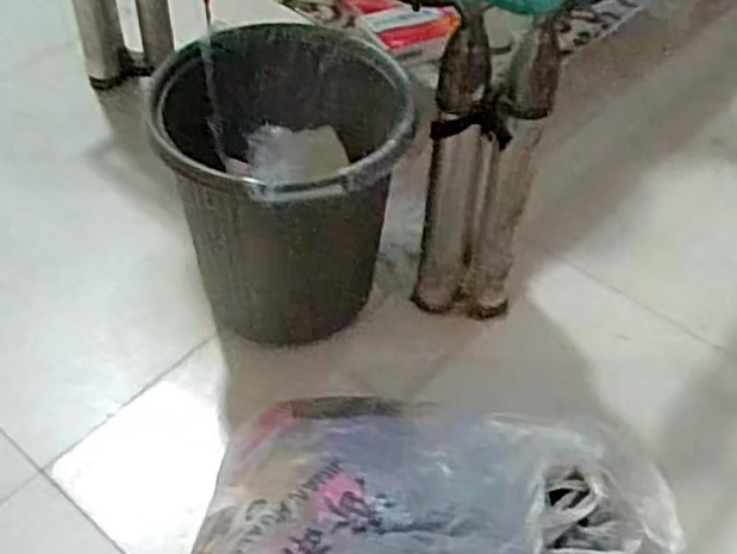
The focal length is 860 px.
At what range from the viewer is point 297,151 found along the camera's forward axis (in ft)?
2.83

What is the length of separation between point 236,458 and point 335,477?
6.19 inches

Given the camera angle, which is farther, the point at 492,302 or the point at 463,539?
the point at 492,302

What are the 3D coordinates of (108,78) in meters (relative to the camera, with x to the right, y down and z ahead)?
(-0.369, -0.282, 1.206)

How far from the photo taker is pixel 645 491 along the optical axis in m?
0.72

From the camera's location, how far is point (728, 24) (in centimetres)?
144.3

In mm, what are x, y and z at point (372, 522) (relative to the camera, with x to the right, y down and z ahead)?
(3, 179, 628)

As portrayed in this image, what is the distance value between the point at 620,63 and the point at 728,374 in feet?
1.69

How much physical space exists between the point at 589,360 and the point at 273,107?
43.3 cm

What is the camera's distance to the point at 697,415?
0.88 meters

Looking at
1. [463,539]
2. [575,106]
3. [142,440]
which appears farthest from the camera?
[575,106]

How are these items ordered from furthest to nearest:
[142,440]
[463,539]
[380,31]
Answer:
[380,31] → [142,440] → [463,539]

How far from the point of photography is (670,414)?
2.897 feet

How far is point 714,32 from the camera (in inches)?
56.23

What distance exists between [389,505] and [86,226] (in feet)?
1.82

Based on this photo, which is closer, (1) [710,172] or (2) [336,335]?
(2) [336,335]

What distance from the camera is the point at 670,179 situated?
113.0 cm

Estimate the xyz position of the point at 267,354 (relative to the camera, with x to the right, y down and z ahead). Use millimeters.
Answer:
(-103, 79, 874)

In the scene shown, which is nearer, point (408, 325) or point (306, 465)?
point (306, 465)

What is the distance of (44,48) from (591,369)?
3.637 ft

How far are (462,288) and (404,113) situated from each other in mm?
245

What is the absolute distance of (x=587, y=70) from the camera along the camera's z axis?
1175 mm

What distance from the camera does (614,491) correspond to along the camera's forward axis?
0.72 metres
